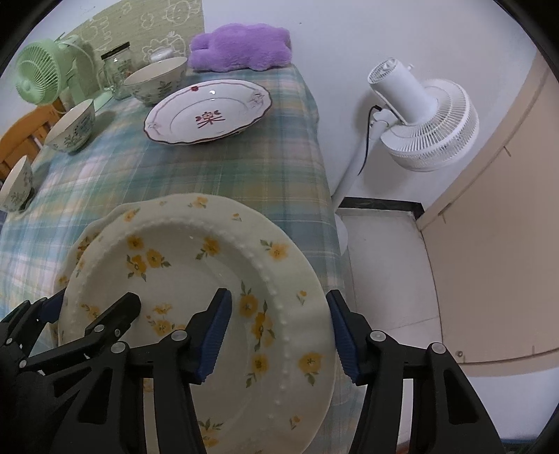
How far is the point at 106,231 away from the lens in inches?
4.97

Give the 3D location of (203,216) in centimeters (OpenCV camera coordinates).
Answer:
(-4.7, -1.4, 12.9)

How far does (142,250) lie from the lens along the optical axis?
13.2 cm

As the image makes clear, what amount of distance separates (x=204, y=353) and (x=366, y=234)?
108.5 cm

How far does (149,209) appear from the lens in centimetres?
13.2

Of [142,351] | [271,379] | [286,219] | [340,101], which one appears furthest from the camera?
[340,101]

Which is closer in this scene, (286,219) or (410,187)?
(286,219)

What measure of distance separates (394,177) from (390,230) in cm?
32.0

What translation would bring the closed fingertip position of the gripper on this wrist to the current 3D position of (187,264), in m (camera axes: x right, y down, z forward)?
(-0.063, -0.019, 0.009)

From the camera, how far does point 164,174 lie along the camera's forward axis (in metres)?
0.22

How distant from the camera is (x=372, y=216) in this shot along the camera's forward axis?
108.6 centimetres

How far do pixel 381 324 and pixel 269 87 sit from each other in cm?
98.7

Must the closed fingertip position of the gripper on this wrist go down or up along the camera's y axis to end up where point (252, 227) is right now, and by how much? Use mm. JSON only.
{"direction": "up", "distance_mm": 43}

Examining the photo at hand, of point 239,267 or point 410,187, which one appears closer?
point 239,267

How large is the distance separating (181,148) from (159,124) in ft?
0.18

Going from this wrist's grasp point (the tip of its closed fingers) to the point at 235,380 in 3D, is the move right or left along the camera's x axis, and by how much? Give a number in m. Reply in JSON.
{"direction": "left", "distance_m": 0.028}

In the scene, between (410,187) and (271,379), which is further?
(410,187)

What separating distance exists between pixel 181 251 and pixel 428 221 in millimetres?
1237

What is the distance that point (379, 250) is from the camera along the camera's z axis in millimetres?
1007

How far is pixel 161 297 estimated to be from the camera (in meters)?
0.13

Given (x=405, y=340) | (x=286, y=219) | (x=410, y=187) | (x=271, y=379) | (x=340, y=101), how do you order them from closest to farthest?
(x=271, y=379), (x=286, y=219), (x=340, y=101), (x=405, y=340), (x=410, y=187)

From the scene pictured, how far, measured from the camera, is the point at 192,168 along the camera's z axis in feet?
0.74

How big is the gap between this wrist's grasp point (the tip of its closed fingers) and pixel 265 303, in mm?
20

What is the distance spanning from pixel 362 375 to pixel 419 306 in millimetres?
1108

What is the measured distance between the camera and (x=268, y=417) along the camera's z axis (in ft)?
0.26

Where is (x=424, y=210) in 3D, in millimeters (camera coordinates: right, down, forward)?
(839, -164, 1023)

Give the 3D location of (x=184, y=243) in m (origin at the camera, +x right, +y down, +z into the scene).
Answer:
(-0.062, 0.003, 0.134)
